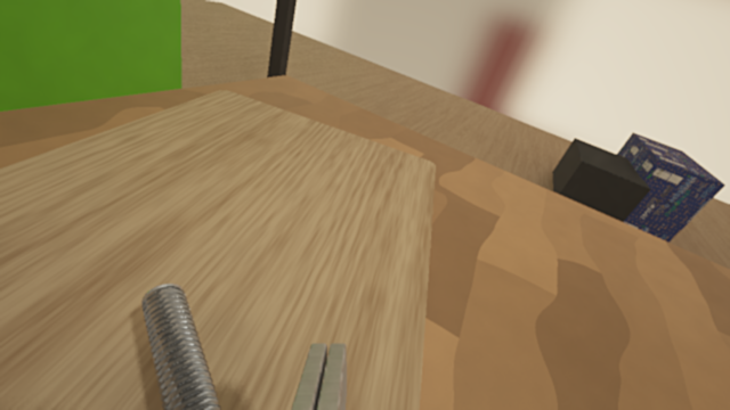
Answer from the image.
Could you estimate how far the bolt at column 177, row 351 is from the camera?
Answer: I'd estimate 0.119 m.
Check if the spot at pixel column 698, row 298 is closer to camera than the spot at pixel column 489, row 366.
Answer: no
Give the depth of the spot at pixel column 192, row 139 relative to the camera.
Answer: Roughly 0.290 m.
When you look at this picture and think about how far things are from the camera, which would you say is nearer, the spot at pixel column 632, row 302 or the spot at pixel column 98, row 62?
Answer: The closer one is the spot at pixel column 632, row 302.
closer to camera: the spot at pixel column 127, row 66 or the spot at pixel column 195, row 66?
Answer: The spot at pixel column 127, row 66.
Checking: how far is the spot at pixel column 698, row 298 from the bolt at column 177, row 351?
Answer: roughly 0.413 m
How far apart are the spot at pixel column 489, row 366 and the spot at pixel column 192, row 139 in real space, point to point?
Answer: About 0.277 m.
